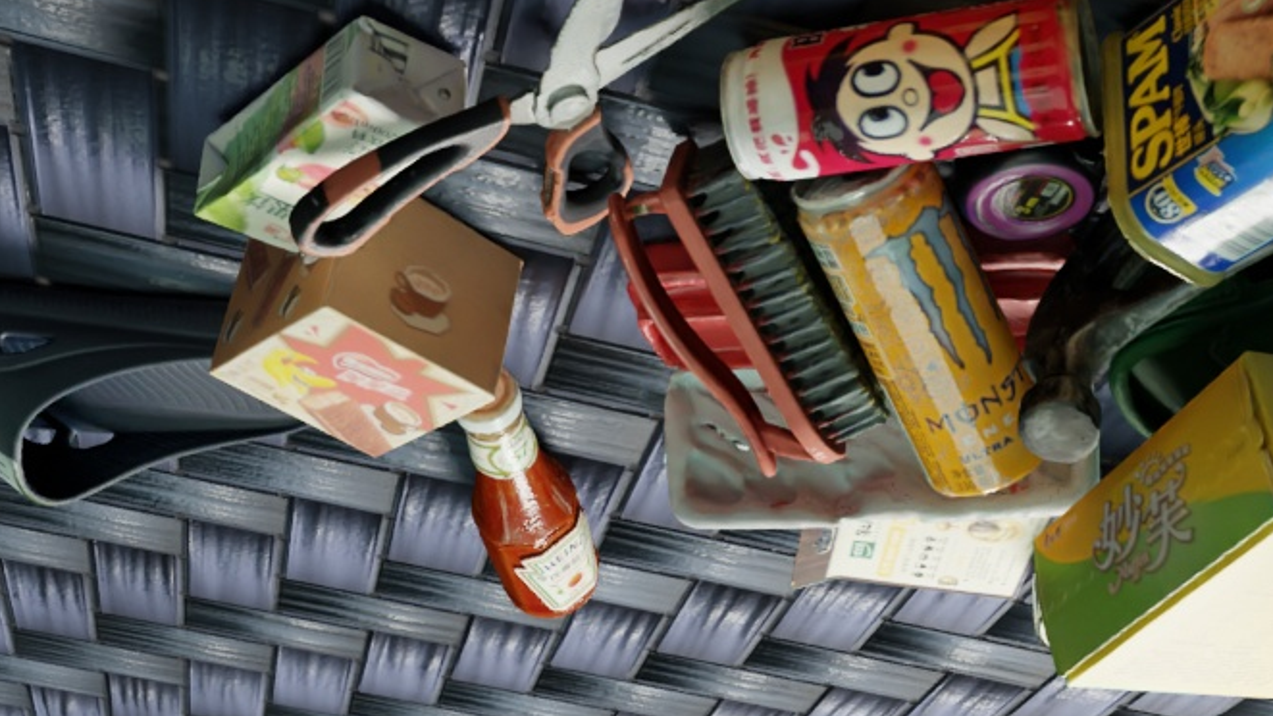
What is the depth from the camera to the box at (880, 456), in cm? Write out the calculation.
Opposite edges: (663, 480), (1097, 459)
Real span across the line of sight ≈ 19.6 cm
Apparent span = sqrt((1097 - 663)^2 + (480 - 459)^2) = 435 px
Focal length ≈ 1770 px
Depth = focal length * real span / apparent span = 1770 * 19.6 / 435 = 79.8 cm
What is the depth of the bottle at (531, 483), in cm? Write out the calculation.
Opposite edges: (500, 379), (588, 601)
Real span across the line of sight ≈ 12.8 cm
Apparent span = sqrt((588 - 500)^2 + (601 - 379)^2) = 239 px
Depth = focal length * real span / apparent span = 1770 * 12.8 / 239 = 94.8 cm
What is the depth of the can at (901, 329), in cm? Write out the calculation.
Opposite edges: (854, 174), (1012, 487)
Real span across the line of sight ≈ 14.1 cm
Apparent span = sqrt((1012 - 854)^2 + (487 - 174)^2) = 351 px
Depth = focal length * real span / apparent span = 1770 * 14.1 / 351 = 71.1 cm
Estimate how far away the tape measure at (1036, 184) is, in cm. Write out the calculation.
Opposite edges: (957, 206), (1102, 179)
Real span across the line of sight ≈ 5.7 cm
Apparent span = sqrt((1102 - 957)^2 + (206 - 179)^2) = 147 px
Depth = focal length * real span / apparent span = 1770 * 5.7 / 147 = 68.6 cm
